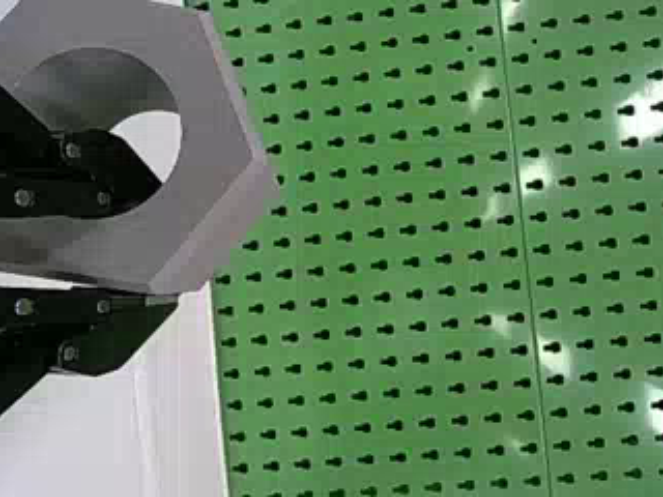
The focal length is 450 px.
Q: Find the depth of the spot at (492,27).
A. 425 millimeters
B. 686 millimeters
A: B. 686 millimeters
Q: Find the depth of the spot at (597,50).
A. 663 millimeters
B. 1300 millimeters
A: A. 663 millimeters
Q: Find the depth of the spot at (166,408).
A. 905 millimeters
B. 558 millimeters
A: B. 558 millimeters
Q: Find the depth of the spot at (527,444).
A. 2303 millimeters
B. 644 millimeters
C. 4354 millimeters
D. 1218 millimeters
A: B. 644 millimeters
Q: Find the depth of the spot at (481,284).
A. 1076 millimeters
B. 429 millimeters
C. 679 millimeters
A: C. 679 millimeters
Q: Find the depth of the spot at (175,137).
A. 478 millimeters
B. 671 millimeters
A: B. 671 millimeters
